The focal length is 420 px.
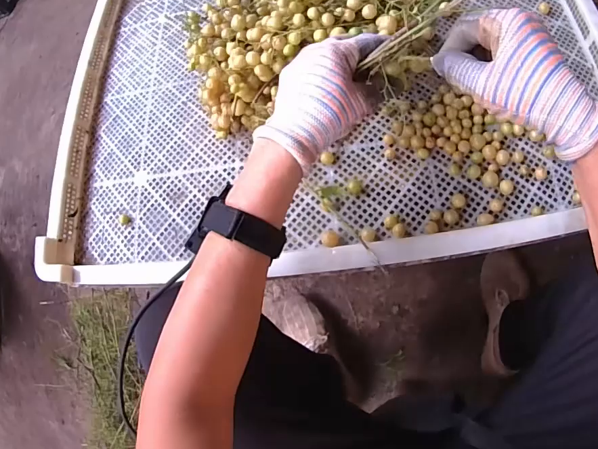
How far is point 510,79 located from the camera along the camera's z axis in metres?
0.23

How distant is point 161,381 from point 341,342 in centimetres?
51.1

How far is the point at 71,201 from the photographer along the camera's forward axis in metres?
0.54

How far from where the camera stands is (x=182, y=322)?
0.28 metres

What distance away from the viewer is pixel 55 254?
1.592 ft

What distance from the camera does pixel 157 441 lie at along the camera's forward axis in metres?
0.24

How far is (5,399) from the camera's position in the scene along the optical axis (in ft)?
2.79

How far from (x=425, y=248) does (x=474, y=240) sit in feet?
0.17

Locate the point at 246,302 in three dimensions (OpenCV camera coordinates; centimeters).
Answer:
(-3.9, 5.8, 30.6)

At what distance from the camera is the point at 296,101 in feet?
0.99

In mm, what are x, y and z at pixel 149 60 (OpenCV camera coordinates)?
(-243, -248, 593)

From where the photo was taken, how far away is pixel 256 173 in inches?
12.33

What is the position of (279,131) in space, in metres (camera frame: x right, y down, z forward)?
(-0.015, -0.069, 0.306)

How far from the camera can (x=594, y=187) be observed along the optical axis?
228 mm

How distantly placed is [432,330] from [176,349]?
21.33 inches
